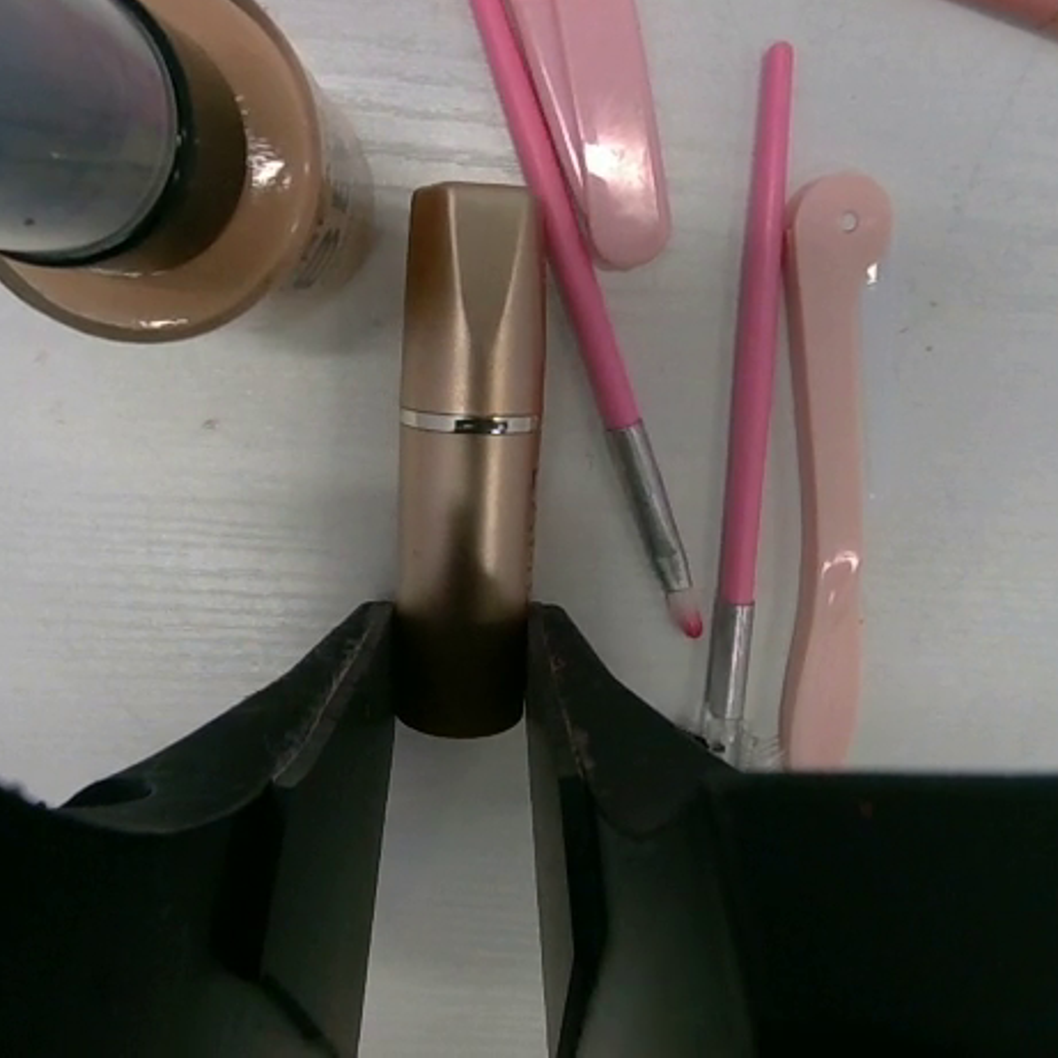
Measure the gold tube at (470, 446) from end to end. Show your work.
Physical span: about 7.8 cm
Edges: (459, 736), (480, 185)
Span in pixels = sqrt((480 - 459)^2 + (736 - 185)^2) = 551 px
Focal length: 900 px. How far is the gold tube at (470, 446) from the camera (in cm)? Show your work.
Depth = focal length * physical span / span in pixels = 900 * 7.8 / 551 = 12.7 cm
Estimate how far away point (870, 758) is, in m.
0.16
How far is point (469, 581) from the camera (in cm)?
12.9
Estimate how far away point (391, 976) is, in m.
0.17
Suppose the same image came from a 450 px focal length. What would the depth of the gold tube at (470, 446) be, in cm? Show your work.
Depth = focal length * physical span / span in pixels = 450 * 7.8 / 551 = 6.4 cm
